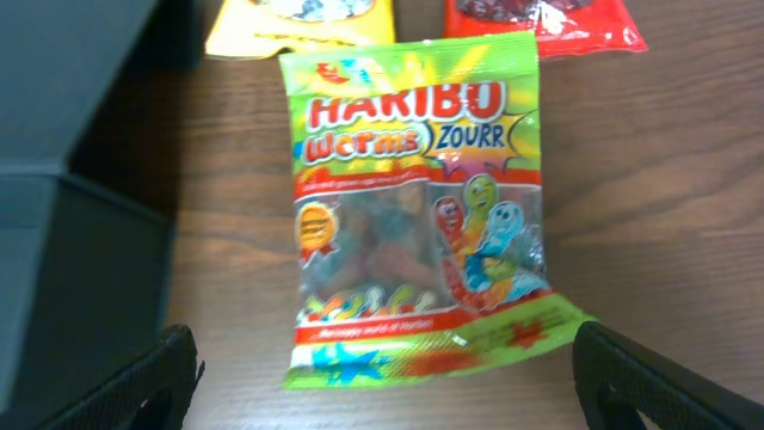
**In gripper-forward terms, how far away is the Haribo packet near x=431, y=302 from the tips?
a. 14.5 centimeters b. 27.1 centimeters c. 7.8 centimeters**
c

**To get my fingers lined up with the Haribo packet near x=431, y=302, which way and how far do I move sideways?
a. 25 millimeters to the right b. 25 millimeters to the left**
a

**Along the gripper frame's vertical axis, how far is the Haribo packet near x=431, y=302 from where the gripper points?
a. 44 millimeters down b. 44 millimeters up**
a

